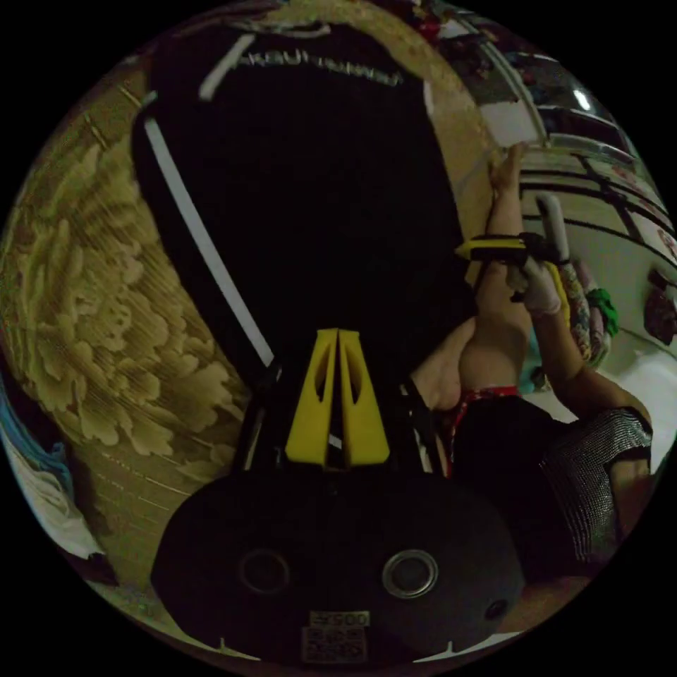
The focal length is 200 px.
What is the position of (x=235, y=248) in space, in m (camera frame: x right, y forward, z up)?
(-0.099, 0.158, 0.090)

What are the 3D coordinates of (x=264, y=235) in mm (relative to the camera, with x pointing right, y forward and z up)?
(-75, 167, 106)

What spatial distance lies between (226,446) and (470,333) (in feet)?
1.735

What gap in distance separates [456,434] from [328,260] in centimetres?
42.4

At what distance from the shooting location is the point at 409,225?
254 mm

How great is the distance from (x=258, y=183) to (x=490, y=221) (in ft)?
2.425

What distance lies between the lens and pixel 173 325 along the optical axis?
0.148 m

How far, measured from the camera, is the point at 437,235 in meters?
0.293

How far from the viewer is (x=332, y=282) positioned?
0.725 ft

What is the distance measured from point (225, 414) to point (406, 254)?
1.064 ft

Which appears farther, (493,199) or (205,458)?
(493,199)

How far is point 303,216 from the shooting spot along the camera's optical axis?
17.9cm

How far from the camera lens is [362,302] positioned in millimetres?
252

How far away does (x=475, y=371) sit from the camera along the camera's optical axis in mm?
419

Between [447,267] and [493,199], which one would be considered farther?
[493,199]

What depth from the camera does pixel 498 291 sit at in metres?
0.434

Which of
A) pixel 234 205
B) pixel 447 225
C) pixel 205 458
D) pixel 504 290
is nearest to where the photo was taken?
pixel 234 205

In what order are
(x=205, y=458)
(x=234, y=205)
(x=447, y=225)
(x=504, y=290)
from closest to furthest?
(x=234, y=205)
(x=205, y=458)
(x=447, y=225)
(x=504, y=290)

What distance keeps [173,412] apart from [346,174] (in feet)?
1.103

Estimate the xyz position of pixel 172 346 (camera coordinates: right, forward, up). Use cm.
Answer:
(-16.5, 15.2, -0.2)

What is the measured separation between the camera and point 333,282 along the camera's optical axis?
0.222 m

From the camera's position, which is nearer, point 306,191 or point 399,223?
point 306,191

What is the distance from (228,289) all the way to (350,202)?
0.167m
